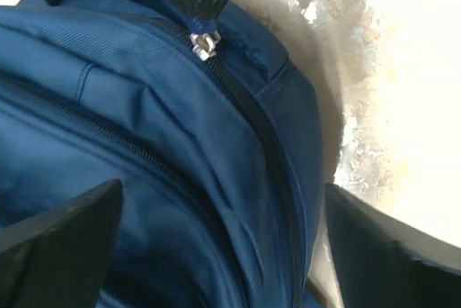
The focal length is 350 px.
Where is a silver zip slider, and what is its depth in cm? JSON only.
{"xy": [204, 43], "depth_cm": 14.3}
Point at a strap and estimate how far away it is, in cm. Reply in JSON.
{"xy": [312, 306], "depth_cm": 28.4}
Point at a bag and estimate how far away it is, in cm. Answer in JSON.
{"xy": [84, 86], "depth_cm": 16.3}
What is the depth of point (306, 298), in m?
0.281
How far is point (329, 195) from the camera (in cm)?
13.3
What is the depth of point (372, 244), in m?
0.091
